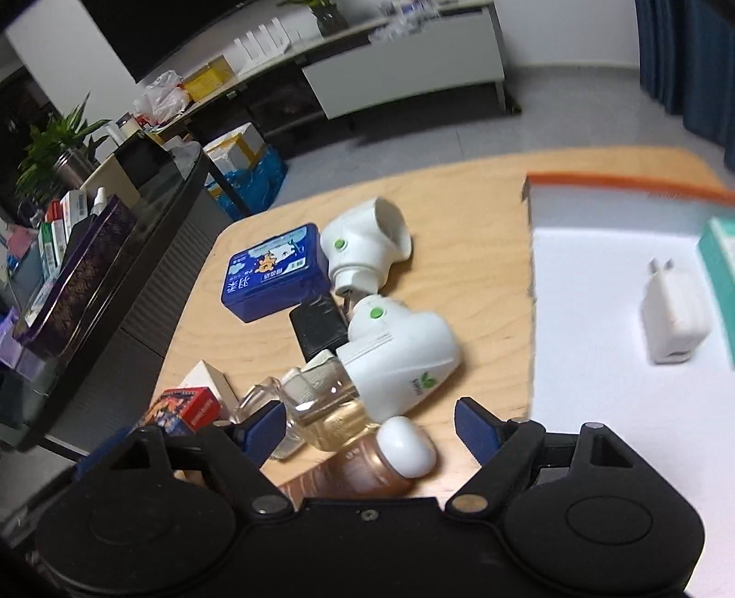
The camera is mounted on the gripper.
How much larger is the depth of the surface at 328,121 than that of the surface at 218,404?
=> 120.8 cm
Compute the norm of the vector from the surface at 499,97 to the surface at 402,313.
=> 119.2 cm
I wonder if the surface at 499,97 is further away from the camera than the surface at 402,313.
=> yes
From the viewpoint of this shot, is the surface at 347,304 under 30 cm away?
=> yes
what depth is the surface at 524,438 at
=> 8.1 cm
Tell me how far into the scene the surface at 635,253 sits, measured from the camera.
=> 18.4 cm
